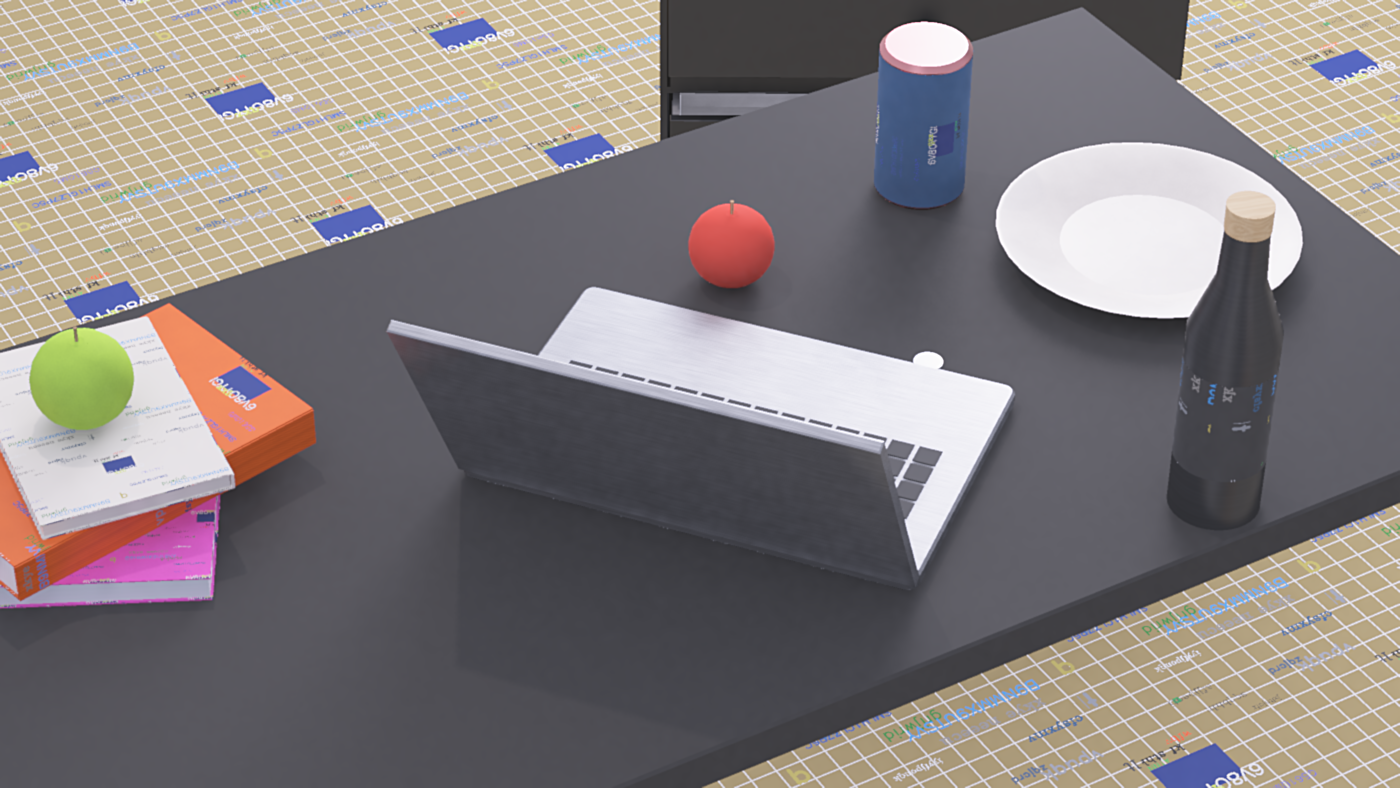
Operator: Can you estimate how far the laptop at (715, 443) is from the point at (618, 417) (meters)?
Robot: About 0.06 meters.
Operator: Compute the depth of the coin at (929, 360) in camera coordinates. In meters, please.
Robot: About 2.28 meters.
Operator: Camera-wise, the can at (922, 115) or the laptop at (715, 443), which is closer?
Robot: The laptop.
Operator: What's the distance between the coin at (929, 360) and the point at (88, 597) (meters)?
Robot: About 0.59 meters.
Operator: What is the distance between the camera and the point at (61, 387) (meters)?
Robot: About 2.08 meters.
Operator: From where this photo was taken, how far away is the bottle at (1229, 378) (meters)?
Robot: About 2.07 meters.
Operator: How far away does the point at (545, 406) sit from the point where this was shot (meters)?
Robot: About 2.03 meters.
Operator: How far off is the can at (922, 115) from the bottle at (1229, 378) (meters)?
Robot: About 0.39 meters.
